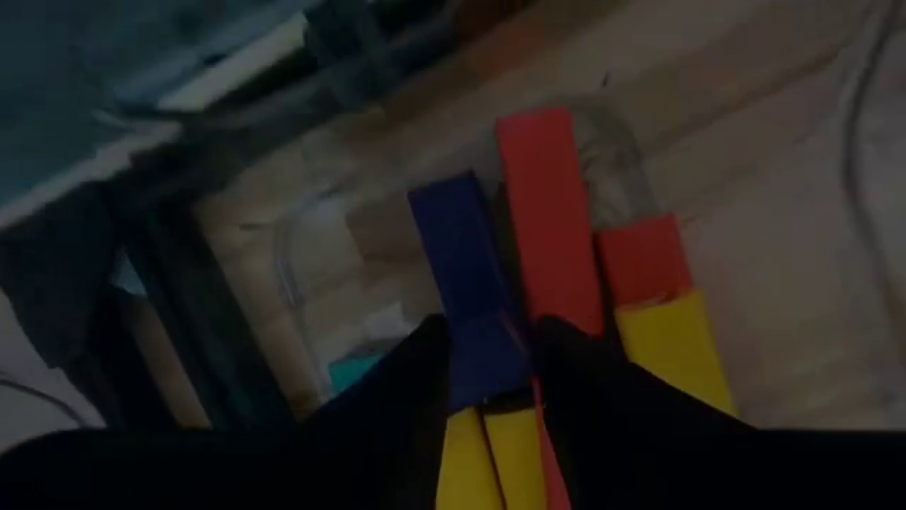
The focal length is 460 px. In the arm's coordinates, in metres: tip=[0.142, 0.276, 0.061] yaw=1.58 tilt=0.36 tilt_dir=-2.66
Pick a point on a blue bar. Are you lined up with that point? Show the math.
Blue bar: at (465, 269)
Where the gripper would land: (507, 317)
Error right in the picture ≈ -0.015 m
Error up in the picture ≈ 0.015 m
Picture right, in the arm's axes = (cos(yaw), sin(yaw)) = (cos(1.58), sin(1.58)) = (-0.009, 1.000)
Picture up, in the arm's axes = (-sin(yaw), cos(yaw)) = (-1.000, -0.009)
Move = error right × picture right + error up × picture up = -0.015 × (-0.009, 1.000) + 0.015 × (-1.000, -0.009) = (-0.015, -0.015) m
Target = tip + move = (0.142, 0.276) + (-0.015, -0.015) = (0.127, 0.261) m
Length of the move = √((-0.015)² + (-0.015)²) = 0.021 m
Lined up (within 0.02 m)? 0.021 ≥ 0.02, so no
